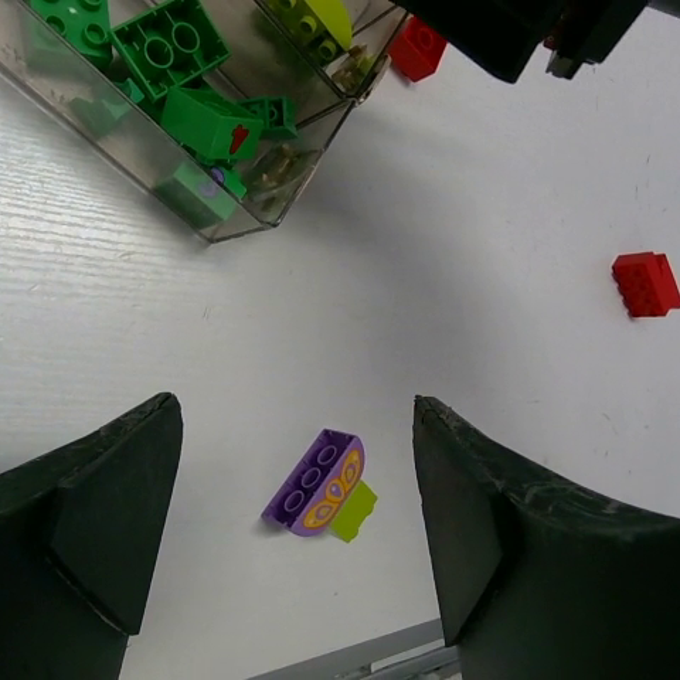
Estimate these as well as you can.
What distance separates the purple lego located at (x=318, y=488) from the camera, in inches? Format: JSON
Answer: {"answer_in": 11.9}
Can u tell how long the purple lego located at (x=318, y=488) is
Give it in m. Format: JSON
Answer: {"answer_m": 0.061}
